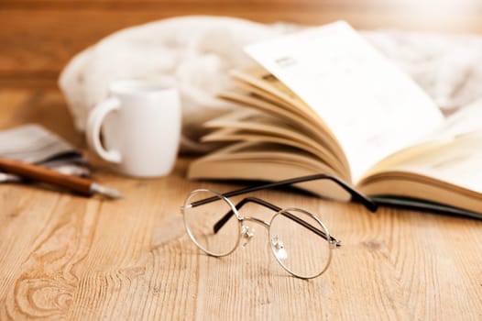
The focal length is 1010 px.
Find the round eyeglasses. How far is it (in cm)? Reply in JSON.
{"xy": [283, 226], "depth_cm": 79.6}
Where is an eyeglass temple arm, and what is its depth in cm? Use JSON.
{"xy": [292, 182], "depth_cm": 84.6}
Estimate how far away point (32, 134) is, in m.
1.052
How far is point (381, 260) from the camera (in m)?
0.815
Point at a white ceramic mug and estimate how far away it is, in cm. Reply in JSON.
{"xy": [136, 128], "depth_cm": 98.4}
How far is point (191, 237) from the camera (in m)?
0.829
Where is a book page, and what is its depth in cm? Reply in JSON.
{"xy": [352, 92], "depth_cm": 93.7}
